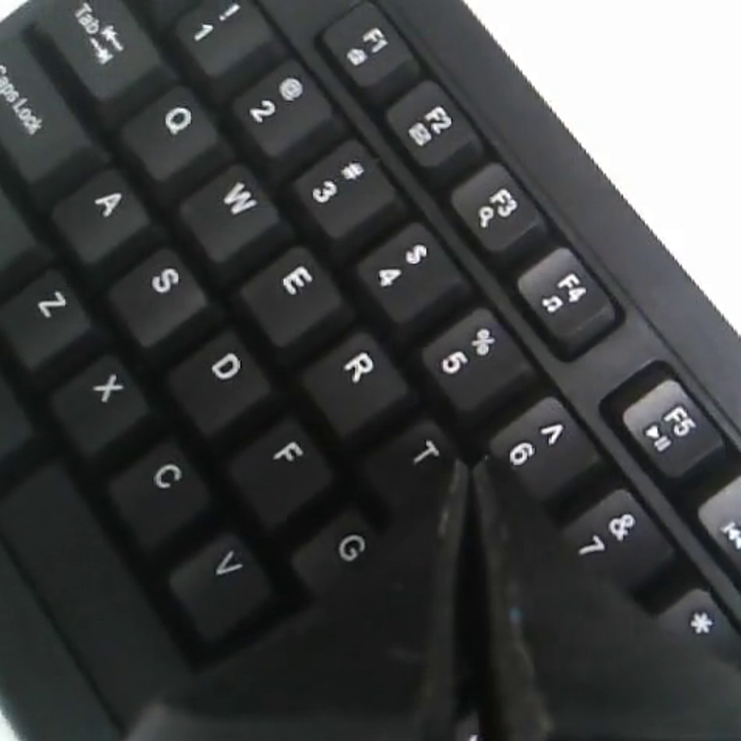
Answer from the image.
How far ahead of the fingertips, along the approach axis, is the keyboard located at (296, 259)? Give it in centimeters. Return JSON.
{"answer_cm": 3.1}

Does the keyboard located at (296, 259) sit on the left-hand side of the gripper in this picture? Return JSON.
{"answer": true}

